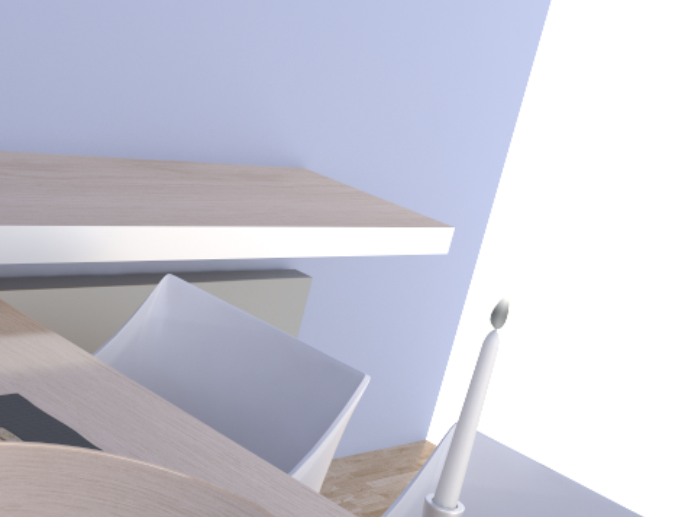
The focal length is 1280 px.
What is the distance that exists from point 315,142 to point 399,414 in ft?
3.45

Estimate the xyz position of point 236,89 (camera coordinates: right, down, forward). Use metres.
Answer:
(-0.24, -0.38, 2.85)

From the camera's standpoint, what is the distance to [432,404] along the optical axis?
3.95 m

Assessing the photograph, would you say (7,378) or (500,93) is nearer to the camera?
(7,378)

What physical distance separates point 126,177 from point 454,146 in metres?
1.32

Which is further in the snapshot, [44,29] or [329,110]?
[329,110]

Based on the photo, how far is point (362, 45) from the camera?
3129mm

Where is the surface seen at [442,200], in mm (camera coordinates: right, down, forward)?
(275, -163, 3617)

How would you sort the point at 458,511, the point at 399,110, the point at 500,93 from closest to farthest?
the point at 458,511
the point at 399,110
the point at 500,93

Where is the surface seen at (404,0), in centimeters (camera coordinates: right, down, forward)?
(15, -64, 319)

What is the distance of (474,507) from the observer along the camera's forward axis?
1.71 metres

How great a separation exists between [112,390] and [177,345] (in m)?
0.35

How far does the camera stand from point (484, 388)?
1.28m

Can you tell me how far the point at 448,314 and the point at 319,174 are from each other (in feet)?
3.02

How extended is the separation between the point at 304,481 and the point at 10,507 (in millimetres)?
620

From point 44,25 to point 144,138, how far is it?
372 millimetres

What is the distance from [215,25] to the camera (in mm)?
2738

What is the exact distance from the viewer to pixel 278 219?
2.46 meters

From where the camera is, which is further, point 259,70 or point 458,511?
point 259,70

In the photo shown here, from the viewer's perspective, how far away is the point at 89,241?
205 cm

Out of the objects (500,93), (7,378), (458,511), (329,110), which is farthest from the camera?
(500,93)

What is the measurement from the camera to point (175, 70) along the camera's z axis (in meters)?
2.70

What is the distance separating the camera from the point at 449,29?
3.37m
